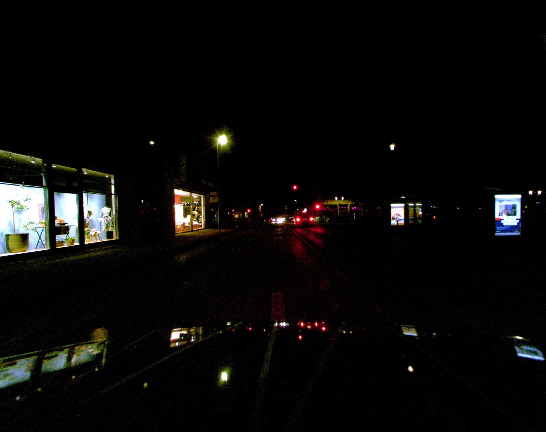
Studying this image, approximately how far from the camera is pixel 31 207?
25.2ft

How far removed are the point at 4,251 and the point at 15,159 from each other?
309cm

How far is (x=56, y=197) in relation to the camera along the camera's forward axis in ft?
27.9

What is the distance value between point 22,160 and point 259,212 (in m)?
58.2

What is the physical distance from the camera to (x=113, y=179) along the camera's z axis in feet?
34.1

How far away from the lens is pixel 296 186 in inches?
1336

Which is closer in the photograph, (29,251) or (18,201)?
(18,201)

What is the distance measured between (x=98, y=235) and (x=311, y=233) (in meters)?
13.6

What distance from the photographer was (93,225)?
10.0 metres

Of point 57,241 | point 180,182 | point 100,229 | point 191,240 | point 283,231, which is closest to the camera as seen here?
point 57,241

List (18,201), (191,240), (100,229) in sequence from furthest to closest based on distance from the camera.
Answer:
(191,240) → (100,229) → (18,201)

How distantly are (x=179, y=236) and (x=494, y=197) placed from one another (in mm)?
18221

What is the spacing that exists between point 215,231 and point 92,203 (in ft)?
35.3

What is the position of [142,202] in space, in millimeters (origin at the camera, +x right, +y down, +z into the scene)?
(-9110, -919, 14550)

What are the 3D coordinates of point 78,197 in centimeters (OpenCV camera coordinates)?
(-789, -73, 848)

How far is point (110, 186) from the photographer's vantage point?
10.2 meters

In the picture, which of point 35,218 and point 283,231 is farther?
point 283,231

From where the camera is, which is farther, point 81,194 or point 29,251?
point 81,194

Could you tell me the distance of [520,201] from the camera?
9038 mm

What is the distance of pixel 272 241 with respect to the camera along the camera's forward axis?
13.1 metres

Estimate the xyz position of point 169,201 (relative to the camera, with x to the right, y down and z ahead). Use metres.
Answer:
(-7.46, -1.00, 14.91)

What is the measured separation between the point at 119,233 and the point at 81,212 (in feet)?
6.85

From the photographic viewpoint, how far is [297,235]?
52.3ft
